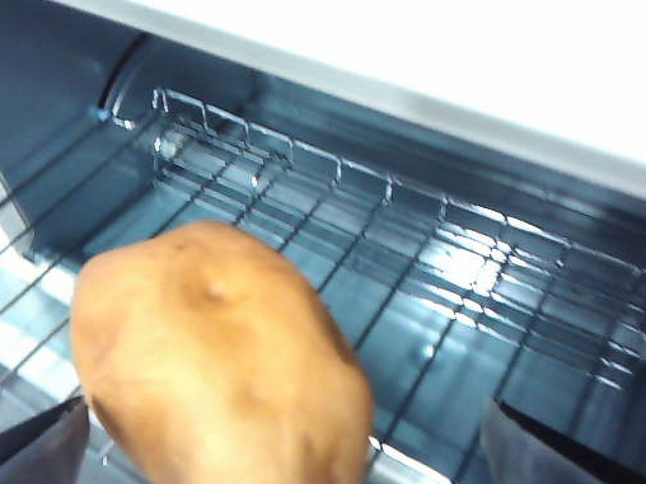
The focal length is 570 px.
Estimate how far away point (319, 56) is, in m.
0.11
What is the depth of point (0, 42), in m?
0.21
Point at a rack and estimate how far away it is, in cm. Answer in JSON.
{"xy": [542, 296], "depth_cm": 27.8}
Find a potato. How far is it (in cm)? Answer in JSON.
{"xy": [219, 371], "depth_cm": 11.2}
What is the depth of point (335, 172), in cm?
32.3
